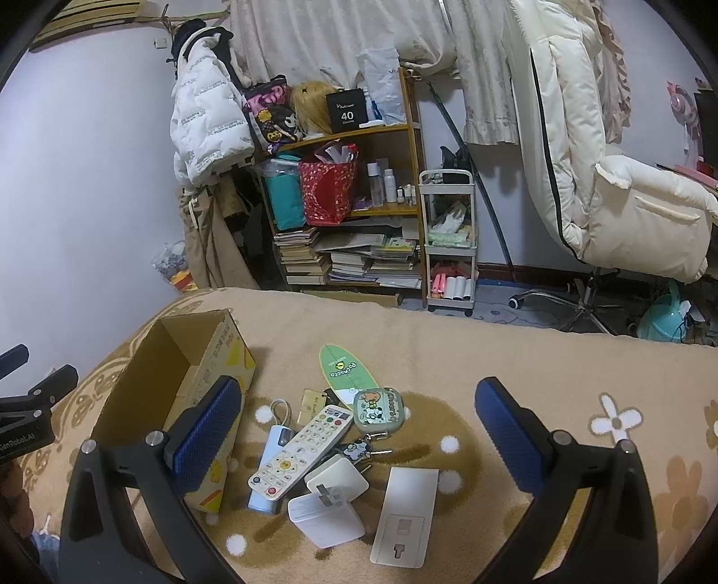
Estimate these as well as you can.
Locate the pale blue power bank and estimate the distance from the camera (centimeters).

<262, 503>, 21.3 cm

Point to a green cartoon case, then give the depth in centimeters.

<378, 411>, 28.9 cm

Please give distance of the point at <265, 389> from the empty open cardboard box @ <211, 358>.

10.6 cm.

